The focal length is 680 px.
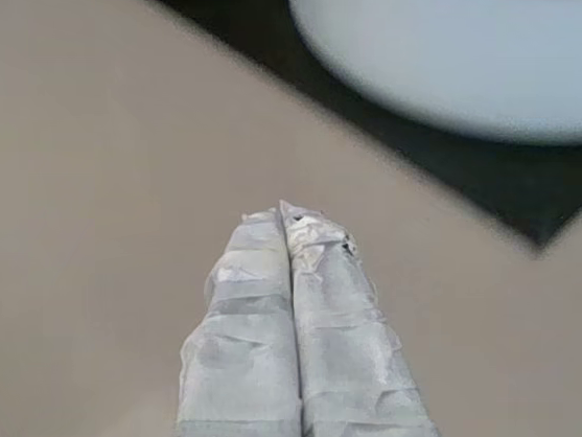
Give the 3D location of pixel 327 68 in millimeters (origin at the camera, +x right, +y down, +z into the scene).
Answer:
(22, -100, 460)

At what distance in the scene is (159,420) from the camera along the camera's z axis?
0.31m

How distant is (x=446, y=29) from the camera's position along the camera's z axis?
370mm

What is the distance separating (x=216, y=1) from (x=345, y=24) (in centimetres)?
14.3

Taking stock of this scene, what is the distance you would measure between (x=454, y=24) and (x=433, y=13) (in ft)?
0.04

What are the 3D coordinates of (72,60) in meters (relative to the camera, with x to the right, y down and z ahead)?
(-0.161, -0.115, 0.481)

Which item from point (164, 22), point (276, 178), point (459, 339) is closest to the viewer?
point (459, 339)

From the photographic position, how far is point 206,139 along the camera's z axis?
422mm

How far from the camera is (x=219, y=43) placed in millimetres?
481

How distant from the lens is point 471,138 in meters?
0.42

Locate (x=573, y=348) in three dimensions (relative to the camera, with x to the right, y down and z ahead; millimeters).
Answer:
(134, 63, 329)

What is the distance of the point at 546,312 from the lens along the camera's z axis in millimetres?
342

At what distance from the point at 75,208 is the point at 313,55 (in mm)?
194

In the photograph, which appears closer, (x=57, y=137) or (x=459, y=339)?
(x=459, y=339)

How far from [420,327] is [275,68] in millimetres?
213

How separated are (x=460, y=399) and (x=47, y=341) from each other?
0.21 m

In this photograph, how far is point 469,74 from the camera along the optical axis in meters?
0.39

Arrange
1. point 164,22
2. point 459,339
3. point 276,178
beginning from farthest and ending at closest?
point 164,22, point 276,178, point 459,339

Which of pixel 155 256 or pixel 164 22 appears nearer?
pixel 155 256

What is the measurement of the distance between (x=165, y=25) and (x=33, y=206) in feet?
0.60

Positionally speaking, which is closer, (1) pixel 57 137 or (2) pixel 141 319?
(2) pixel 141 319

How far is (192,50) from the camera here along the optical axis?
1.572 feet

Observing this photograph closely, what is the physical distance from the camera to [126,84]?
45.9 cm
